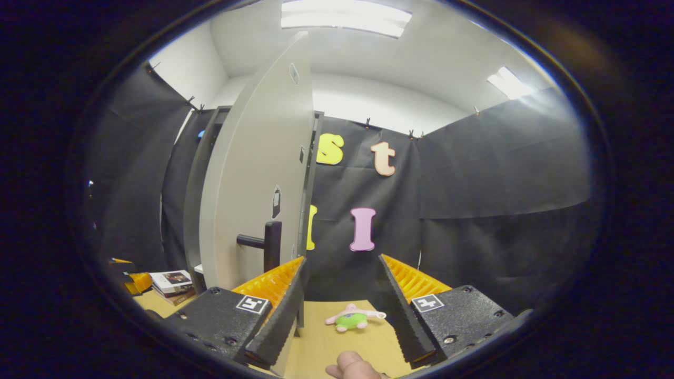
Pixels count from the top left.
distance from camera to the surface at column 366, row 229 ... 102.2cm
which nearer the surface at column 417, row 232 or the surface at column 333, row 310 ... the surface at column 333, row 310
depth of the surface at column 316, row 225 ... 97.1cm
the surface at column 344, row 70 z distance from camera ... 163.8cm
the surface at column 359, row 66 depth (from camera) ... 152.4cm
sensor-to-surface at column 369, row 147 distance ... 119.9cm
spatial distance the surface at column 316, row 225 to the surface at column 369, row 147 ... 73.6cm
